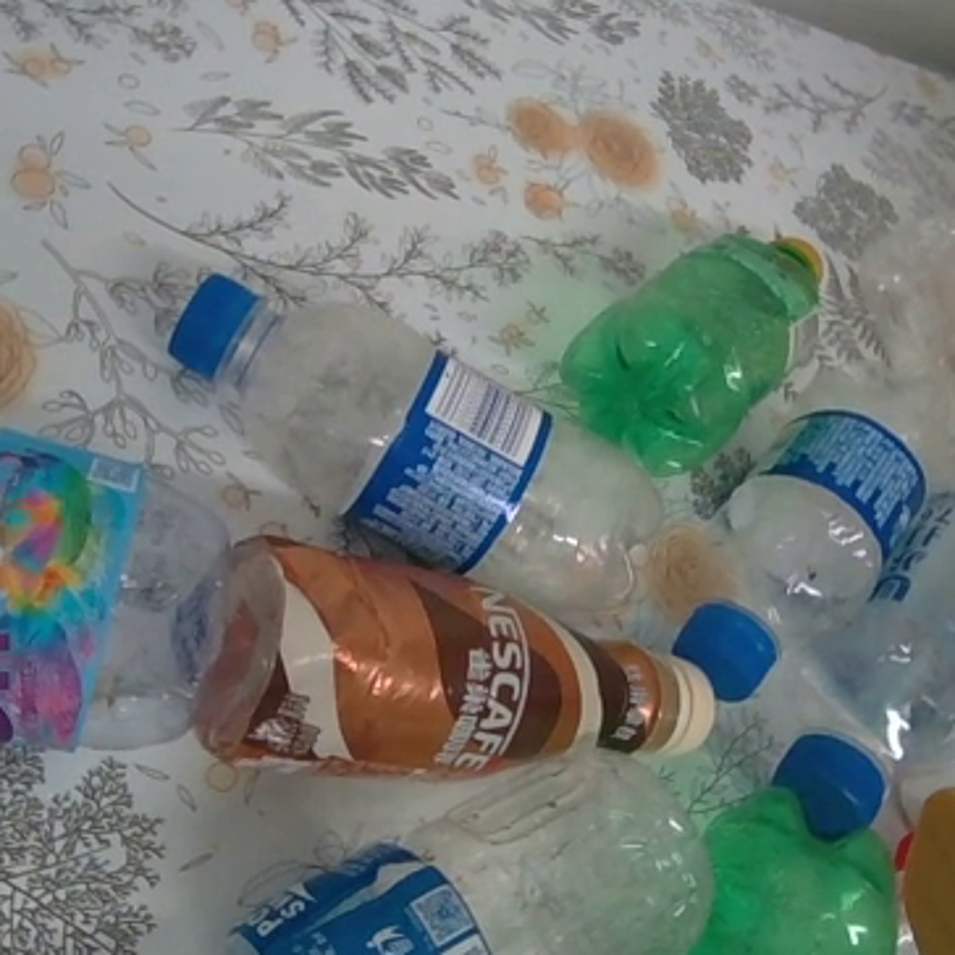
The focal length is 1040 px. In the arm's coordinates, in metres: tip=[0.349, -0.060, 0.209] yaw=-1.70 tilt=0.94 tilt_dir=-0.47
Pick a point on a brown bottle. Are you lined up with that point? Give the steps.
Brown bottle: at (439, 672)
Where the gripper would land if lowered straight down: (85, 898)
Gap right in the picture ≈ 0.072 m
Gap up in the picture ≈ 0.052 m
Picture right, in the arm's axes = (cos(yaw), sin(yaw)) = (cos(-1.70), sin(-1.70)) = (-0.129, -0.992)
Picture up, in the arm's axes = (-sin(yaw), cos(yaw)) = (0.992, -0.129)
Move = gap right * picture right + gap up * picture up = 0.072 * (-0.129, -0.992) + 0.052 * (0.992, -0.129) = (0.042, -0.078) m
Target = tip + move = (0.349, -0.060) + (0.042, -0.078) = (0.391, -0.138) m
Length of the move = sqrt(0.042^2 + (-0.078)^2) = 0.089 m
Lined up (within 0.02 m)? 0.089 >= 0.02, so no
